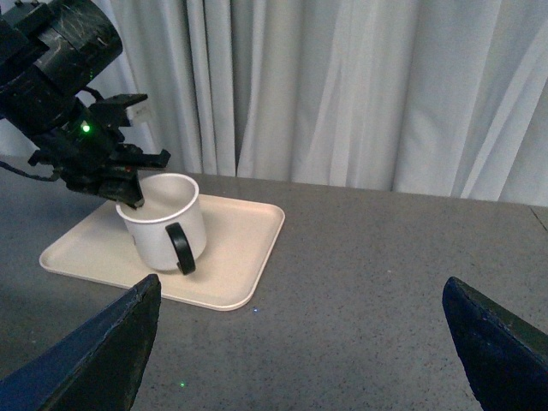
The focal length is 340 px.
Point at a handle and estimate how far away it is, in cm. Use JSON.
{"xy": [181, 248], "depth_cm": 38.4}
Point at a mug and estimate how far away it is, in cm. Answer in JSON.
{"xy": [163, 223], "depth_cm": 38.4}
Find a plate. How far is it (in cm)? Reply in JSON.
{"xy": [231, 257], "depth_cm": 48.4}
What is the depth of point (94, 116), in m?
0.350
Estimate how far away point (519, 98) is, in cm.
47.9
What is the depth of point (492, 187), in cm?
58.1
